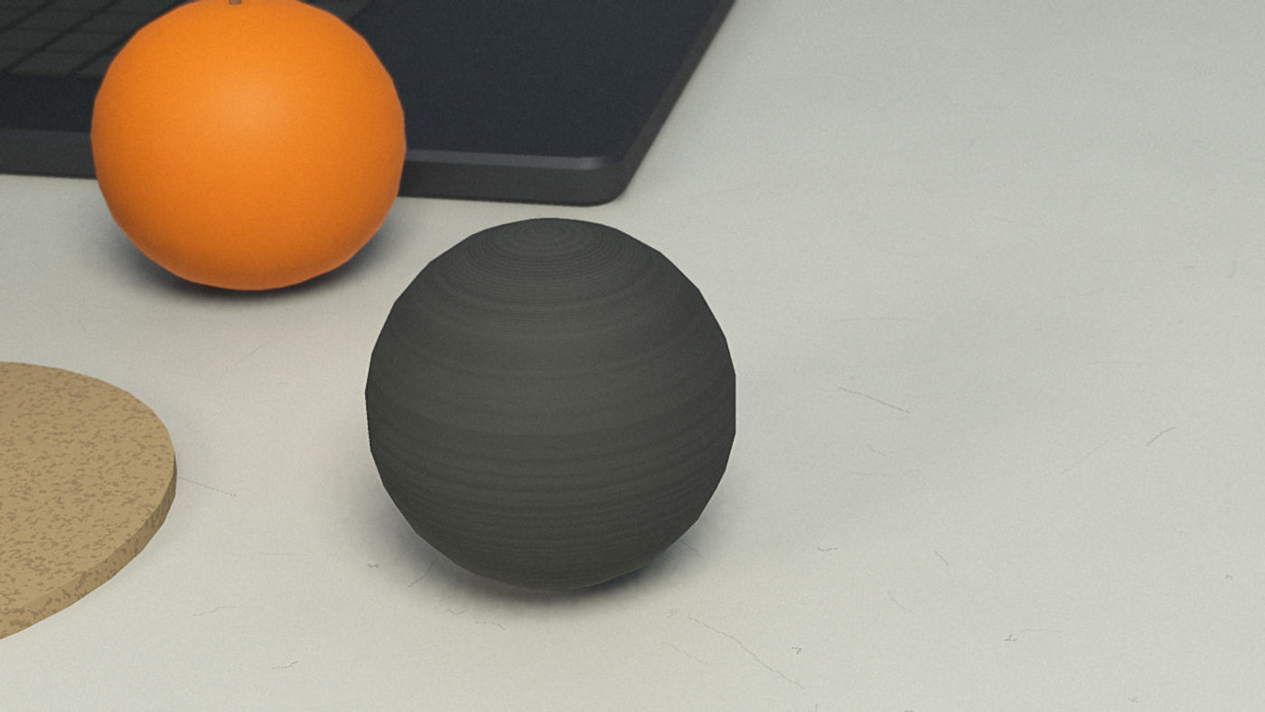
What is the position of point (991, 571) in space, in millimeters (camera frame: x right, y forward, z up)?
(56, 311, -34)

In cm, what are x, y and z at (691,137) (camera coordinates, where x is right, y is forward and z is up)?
(1.5, 49.8, 5.5)

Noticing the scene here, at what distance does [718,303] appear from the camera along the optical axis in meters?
0.406

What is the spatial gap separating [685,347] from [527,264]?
2.6 centimetres

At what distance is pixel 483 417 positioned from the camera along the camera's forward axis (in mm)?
277

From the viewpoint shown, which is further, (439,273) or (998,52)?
(998,52)

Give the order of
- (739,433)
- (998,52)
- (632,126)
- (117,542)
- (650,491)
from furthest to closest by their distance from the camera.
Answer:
(998,52), (632,126), (739,433), (117,542), (650,491)

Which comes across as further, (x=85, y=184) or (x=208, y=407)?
(x=85, y=184)

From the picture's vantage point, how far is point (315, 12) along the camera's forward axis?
404mm

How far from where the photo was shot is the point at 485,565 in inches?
11.43

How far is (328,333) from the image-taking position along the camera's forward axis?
39.6 cm

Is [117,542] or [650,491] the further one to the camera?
[117,542]

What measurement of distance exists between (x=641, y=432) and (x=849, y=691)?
0.156 feet

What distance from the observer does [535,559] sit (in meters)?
0.286

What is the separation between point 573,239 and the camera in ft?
0.949

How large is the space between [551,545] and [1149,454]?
11.8 centimetres

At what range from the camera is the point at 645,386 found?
0.916 ft

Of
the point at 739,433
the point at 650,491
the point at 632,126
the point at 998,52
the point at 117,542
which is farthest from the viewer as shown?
the point at 998,52

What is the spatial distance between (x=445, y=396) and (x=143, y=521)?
0.235 ft

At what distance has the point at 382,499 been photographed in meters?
0.336

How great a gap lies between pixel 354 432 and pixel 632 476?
0.303 ft

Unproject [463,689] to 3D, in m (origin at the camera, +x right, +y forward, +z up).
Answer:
(-0.024, 0.285, -0.048)

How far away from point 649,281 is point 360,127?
12.5 cm
